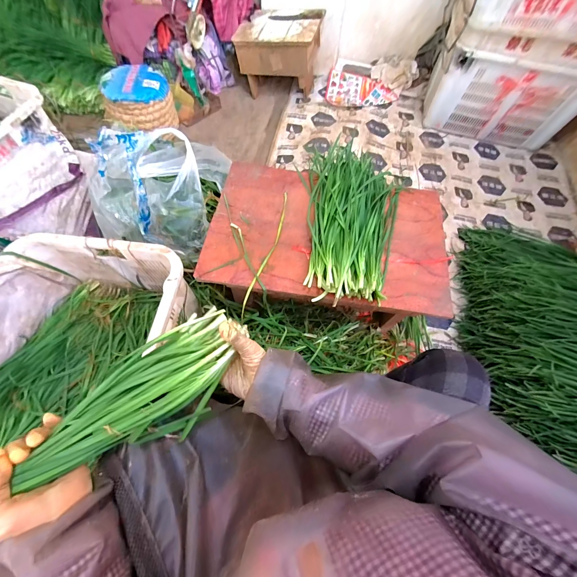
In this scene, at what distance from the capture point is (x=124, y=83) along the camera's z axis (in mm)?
1052

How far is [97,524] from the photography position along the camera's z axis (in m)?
0.288

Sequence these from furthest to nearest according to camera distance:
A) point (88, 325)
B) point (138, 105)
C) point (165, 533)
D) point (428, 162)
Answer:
point (428, 162)
point (138, 105)
point (88, 325)
point (165, 533)

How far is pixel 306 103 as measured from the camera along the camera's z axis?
132.0cm

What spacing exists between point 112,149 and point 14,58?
1088 mm

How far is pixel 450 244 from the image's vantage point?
1.058 meters

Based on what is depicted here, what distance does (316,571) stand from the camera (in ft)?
0.712

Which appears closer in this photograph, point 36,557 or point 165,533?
point 36,557

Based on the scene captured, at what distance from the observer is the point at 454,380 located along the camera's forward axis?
1.364 ft

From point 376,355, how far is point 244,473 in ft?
1.703

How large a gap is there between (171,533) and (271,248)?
0.514 meters

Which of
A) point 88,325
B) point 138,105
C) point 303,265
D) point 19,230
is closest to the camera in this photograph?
point 303,265

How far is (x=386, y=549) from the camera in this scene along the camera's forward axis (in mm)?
216

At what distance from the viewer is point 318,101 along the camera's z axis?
132.2cm

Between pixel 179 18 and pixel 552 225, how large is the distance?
175.6cm

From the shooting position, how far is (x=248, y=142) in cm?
128.1

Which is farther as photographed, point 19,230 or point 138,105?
point 138,105

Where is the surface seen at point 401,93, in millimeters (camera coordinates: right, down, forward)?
(570, -978, 1354)

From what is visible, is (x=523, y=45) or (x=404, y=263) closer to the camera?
(x=404, y=263)

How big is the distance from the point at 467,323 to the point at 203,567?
0.946 metres

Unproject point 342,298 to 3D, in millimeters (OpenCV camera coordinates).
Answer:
(121, 21, 604)

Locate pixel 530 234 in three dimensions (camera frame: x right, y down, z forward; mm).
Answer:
(949, -214, 1056)

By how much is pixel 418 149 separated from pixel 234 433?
135.1cm
